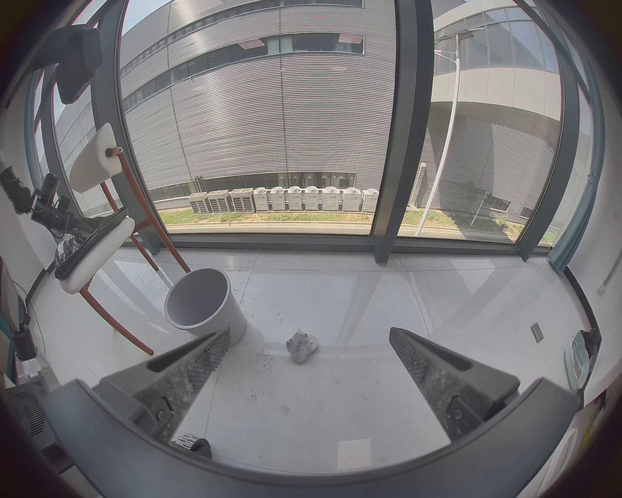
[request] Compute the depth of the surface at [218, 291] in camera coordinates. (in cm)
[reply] Somewhere near 54.7 centimetres.
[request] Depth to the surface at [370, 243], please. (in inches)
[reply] 35.9 inches from the camera.
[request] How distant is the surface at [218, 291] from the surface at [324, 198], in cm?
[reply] Looks like 63.5 centimetres.
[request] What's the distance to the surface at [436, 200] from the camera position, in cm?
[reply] About 77.9 centimetres from the camera.
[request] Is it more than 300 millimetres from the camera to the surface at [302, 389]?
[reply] yes
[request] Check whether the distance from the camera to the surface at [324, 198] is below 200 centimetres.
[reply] yes
